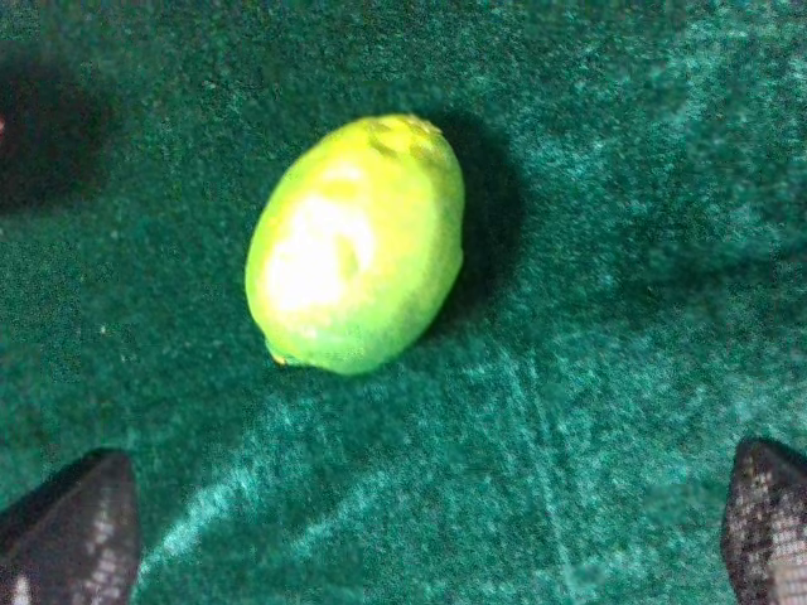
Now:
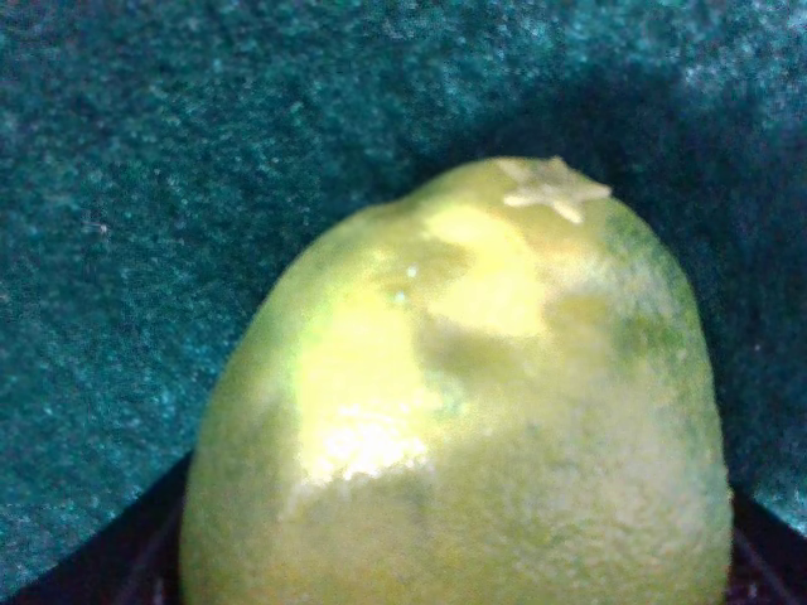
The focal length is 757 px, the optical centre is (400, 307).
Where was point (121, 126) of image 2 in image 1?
[271, 86]
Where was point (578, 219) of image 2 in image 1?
[428, 132]
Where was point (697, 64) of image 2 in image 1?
[492, 120]
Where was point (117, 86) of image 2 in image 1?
[276, 70]
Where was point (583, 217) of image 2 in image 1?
[430, 132]
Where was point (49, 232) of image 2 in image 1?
[222, 122]
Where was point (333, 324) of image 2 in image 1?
[345, 137]
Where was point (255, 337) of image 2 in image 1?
[314, 146]
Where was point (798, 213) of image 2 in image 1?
[522, 189]
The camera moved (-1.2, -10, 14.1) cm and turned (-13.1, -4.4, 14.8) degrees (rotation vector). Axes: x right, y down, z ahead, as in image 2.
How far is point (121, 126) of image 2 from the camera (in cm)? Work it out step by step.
Match in image 1: (271, 86)
Lens distortion: small
Without the rotation = (271, 86) rotated by (13.1, 4.4, -14.8) degrees = (241, -74)
Disparity in y = -74 - 126 = -200 px
Pixels from centre = -74 - 307 = -381 px
Depth = (focal length * move down - pixels from centre * move ahead) / disparity = (757 * (-10) - (-381) * 14.1) / (-200) = (-7570 - (-5372.1)) / (-200) = -2197.9 / (-200) = 11.0 cm
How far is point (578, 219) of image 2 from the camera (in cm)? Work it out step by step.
Match in image 1: (428, 132)
Lens distortion: small
Without the rotation = (428, 132) rotated by (13.1, 4.4, -14.8) degrees = (417, -73)
Disparity in y = -73 - 219 = -292 px
Pixels from centre = -73 - 307 = -380 px
Depth = (focal length * move down - pixels from centre * move ahead) / disparity = (757 * (-10) - (-380) * 14.1) / (-292) = (-7570 - (-5358)) / (-292) = -2212 / (-292) = 7.6 cm
